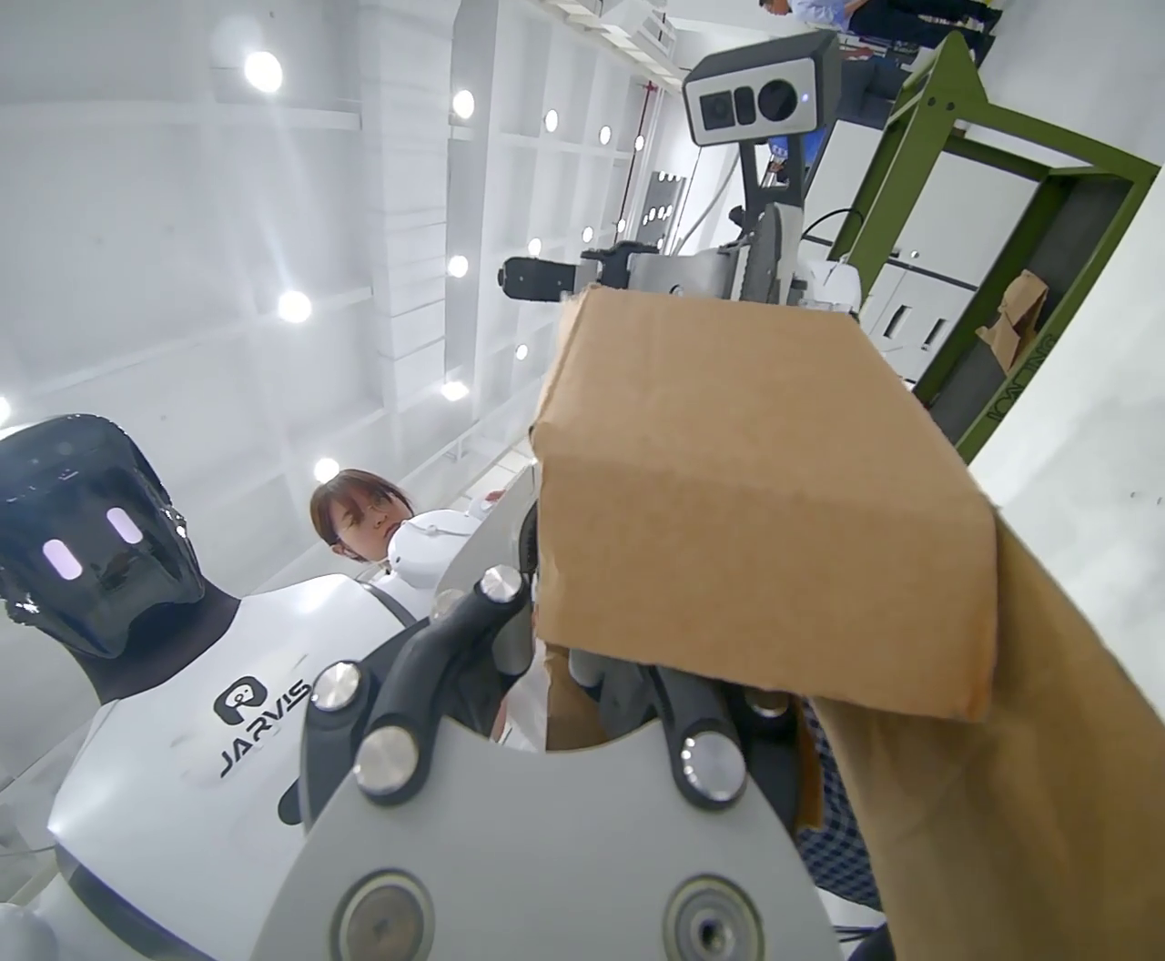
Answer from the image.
What would you say the width of the cardboard sheet located at x=750, y=505 is in meters?
~0.069 metres
Where along the depth axis is the cardboard sheet located at x=750, y=505, counting from the camera in meters?
~0.069 metres
